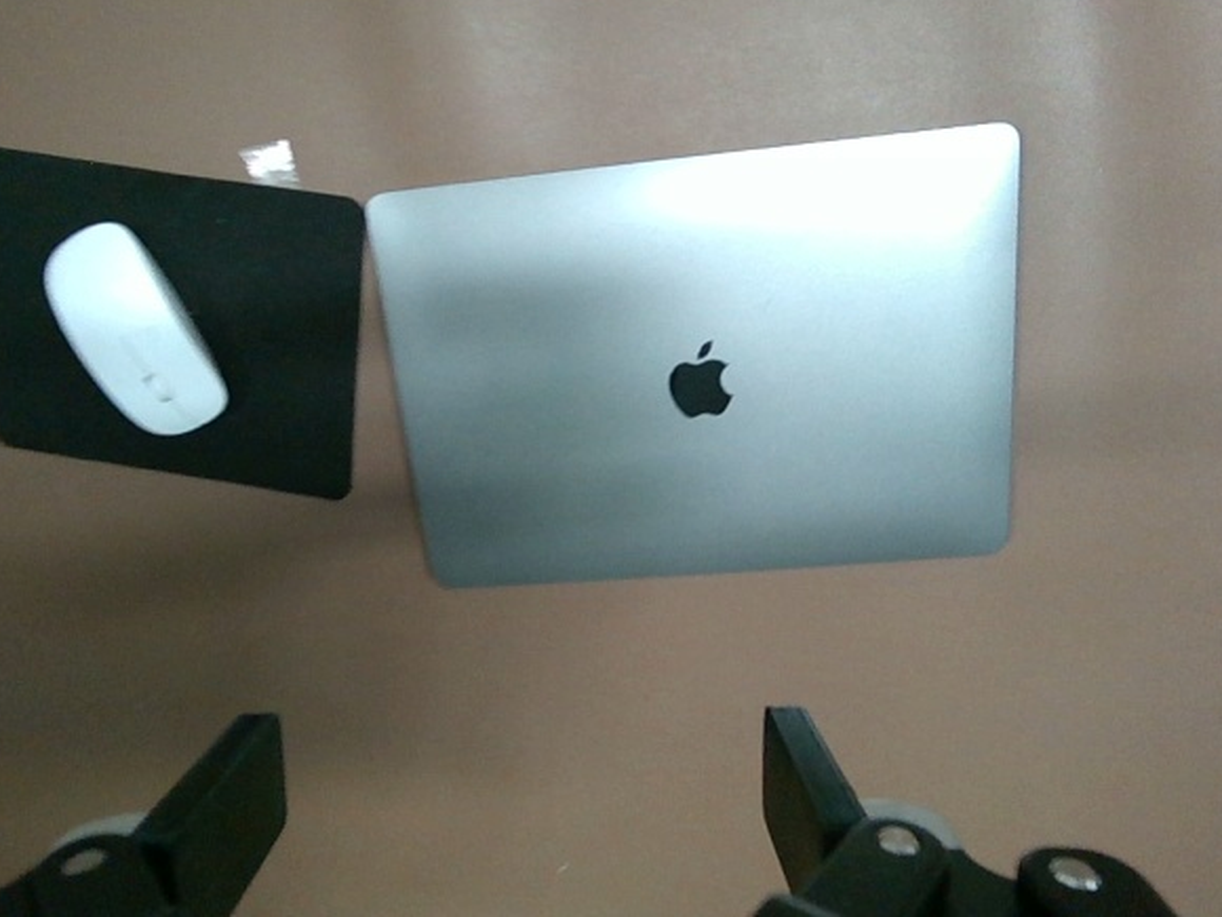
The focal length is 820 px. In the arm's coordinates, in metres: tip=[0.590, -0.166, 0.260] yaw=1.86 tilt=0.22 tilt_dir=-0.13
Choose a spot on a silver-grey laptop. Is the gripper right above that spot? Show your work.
Silver-grey laptop: at (569, 310)
Where the gripper would land: (606, 394)
Offset right in the picture ≈ -0.018 m
Offset up in the picture ≈ 0.043 m
Picture right, in the arm's axes = (cos(yaw), sin(yaw)) = (cos(1.86), sin(1.86)) = (-0.285, 0.958)
Picture up, in the arm's axes = (-sin(yaw), cos(yaw)) = (-0.958, -0.285)
Move = offset right · picture right + offset up · picture up = -0.018 · (-0.285, 0.958) + 0.043 · (-0.958, -0.285) = (-0.036, -0.029) m
Target = tip + move = (0.590, -0.166) + (-0.036, -0.029) = (0.554, -0.195) m
Length of the move = √((-0.036)² + (-0.029)²) = 0.046 m
Lined up (within 0.02 m)? 0.046 ≥ 0.02, so no
